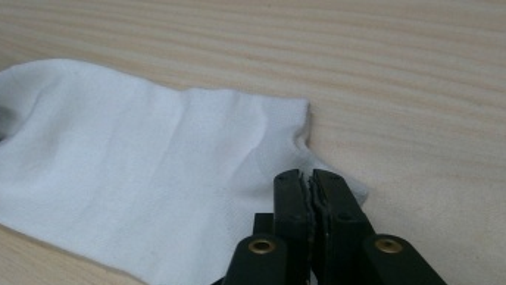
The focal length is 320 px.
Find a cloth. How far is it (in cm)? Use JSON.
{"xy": [127, 172], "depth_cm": 12.3}
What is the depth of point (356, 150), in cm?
12.3
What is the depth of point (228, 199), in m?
0.10
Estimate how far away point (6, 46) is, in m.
0.19
